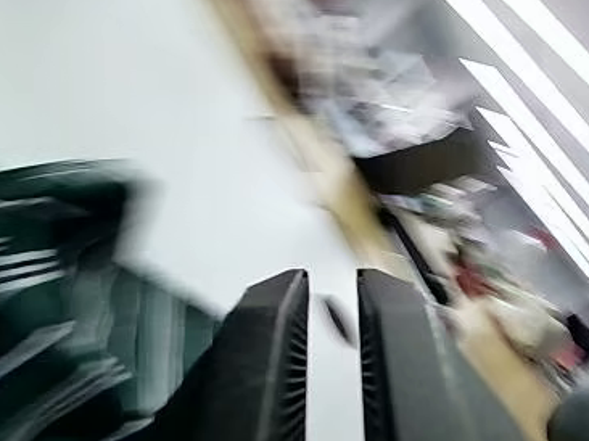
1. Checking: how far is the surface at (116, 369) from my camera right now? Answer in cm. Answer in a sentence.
Looking through the camera, the surface at (116, 369) is about 17.1 cm away.
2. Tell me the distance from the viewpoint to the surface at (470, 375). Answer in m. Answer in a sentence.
The camera is separated from the surface at (470, 375) by 0.066 m.
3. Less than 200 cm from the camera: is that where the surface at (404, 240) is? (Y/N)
Y
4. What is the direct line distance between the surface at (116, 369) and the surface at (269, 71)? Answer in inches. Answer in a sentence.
A straight line from the surface at (116, 369) to the surface at (269, 71) would be 25.1 in long.
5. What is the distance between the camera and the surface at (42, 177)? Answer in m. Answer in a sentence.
The camera is separated from the surface at (42, 177) by 0.200 m.
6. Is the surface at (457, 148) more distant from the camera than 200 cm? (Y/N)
N
